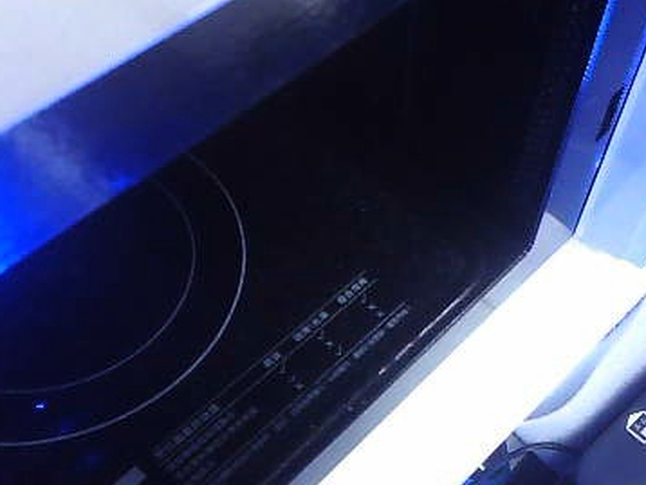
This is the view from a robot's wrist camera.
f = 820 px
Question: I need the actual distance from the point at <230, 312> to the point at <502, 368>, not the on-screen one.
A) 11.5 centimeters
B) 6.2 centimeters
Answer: A

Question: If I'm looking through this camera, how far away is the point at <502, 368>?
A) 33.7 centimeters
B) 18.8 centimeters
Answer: A

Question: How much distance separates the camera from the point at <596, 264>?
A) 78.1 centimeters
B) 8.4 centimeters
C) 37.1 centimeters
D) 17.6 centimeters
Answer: C

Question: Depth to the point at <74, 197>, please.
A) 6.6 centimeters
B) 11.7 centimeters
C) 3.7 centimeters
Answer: B

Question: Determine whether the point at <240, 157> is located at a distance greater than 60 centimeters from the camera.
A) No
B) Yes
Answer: A

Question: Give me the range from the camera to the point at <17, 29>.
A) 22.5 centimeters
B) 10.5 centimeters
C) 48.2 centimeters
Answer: B

